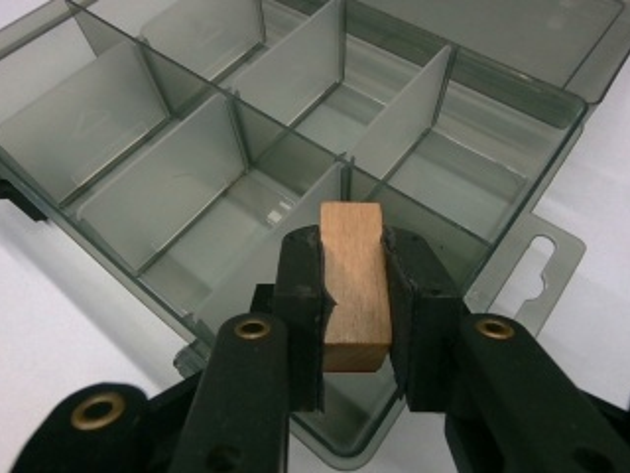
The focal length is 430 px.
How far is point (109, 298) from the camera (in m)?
0.153
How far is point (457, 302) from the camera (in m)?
0.066
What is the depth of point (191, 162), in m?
0.146
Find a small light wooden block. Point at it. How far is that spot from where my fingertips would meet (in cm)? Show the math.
Where the fingertips would meet: at (348, 261), depth ≈ 11.2 cm
Small light wooden block: at (357, 339), depth ≈ 7.7 cm
Forward = object depth - fingertip depth = 7.7 - 11.2 = -3.5 cm
Right of the fingertips ≈ -0.1 cm
Down from the fingertips ≈ 1.2 cm
Total distance = sqrt(forward^2 + right^2 + down^2) = sqrt((-3.5)^2 + (-0.1)^2 + 1.2^2) = 3.7 cm
